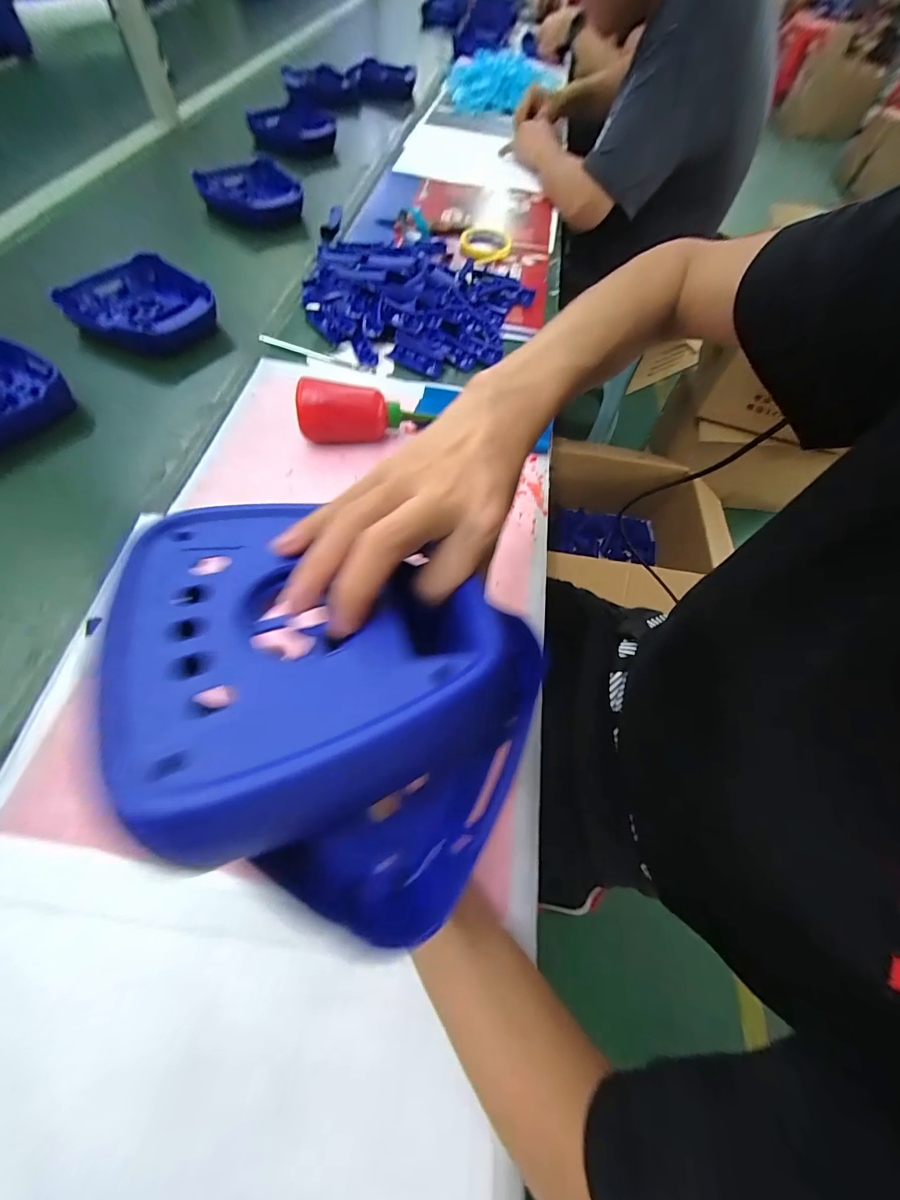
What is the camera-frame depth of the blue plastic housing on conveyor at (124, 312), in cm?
56.5
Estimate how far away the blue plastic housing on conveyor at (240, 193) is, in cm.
74.3
